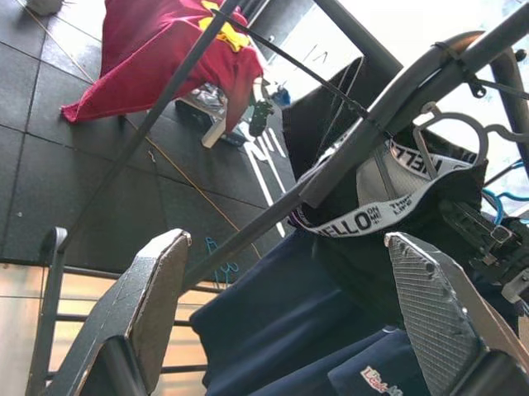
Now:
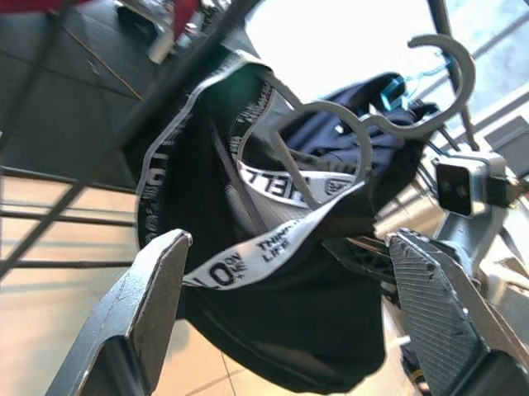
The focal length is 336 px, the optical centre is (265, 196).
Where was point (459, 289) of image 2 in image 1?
on the gripper
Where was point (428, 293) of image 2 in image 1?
on the gripper
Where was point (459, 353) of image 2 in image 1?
on the gripper
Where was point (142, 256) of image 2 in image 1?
on the gripper
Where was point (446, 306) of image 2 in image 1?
on the gripper
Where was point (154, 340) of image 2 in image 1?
on the gripper
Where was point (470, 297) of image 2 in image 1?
on the gripper
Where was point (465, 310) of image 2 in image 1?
on the gripper
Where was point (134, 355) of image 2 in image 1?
on the gripper
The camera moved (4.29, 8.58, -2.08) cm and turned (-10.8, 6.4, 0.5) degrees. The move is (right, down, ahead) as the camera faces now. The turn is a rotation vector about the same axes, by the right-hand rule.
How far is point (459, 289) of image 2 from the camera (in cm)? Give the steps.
Match in image 1: it moves with the camera, so can't triangulate
Depth ≈ 7.5 cm
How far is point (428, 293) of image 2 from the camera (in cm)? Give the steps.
Match in image 1: it moves with the camera, so can't triangulate
Depth ≈ 8.4 cm
